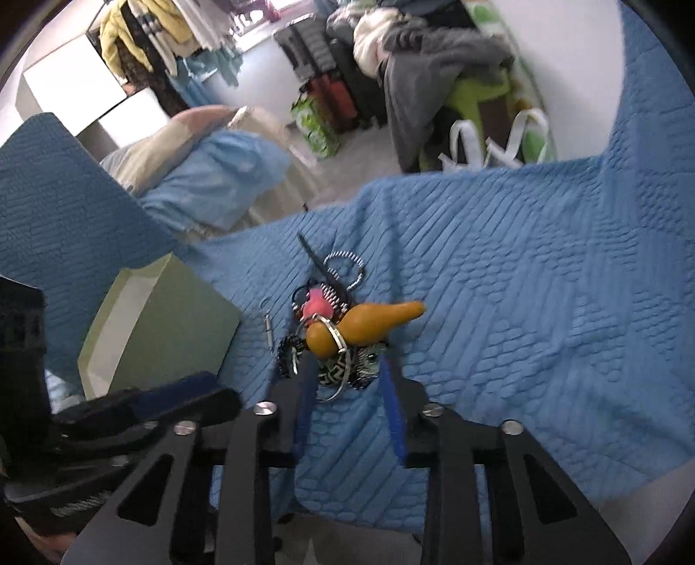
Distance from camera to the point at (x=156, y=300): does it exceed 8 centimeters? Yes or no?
Yes

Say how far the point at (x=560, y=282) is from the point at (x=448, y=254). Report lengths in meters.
0.107

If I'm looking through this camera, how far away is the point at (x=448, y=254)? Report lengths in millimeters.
224

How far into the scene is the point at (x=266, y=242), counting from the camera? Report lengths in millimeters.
352

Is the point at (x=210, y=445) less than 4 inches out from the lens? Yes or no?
Yes

